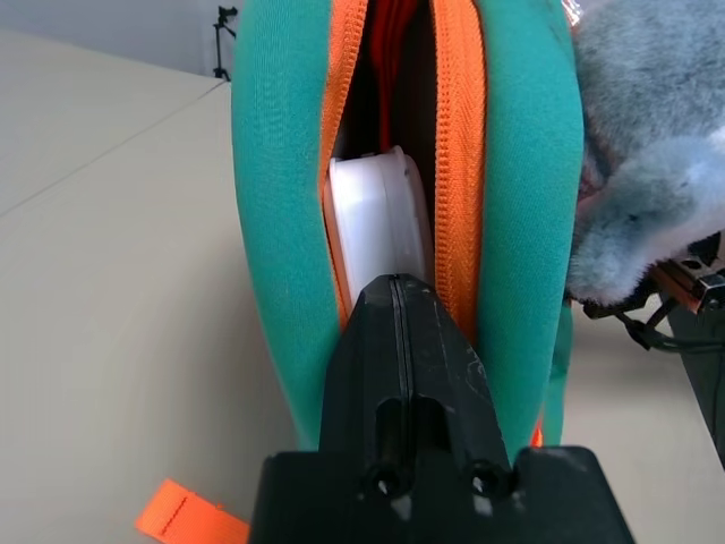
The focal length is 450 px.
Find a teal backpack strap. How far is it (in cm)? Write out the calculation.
Location: (535, 133)
Edge pixels: (484, 228), (572, 228)
Apparent span = 572 - 484 = 88 px
Real span: about 1.9 cm
Distance = focal length * real span / apparent span = 450 * 1.9 / 88 = 9.7 cm
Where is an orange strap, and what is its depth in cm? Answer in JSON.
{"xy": [177, 516], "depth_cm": 21.4}
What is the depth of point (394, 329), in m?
0.097
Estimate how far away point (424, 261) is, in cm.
11.8
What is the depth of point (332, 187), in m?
0.113
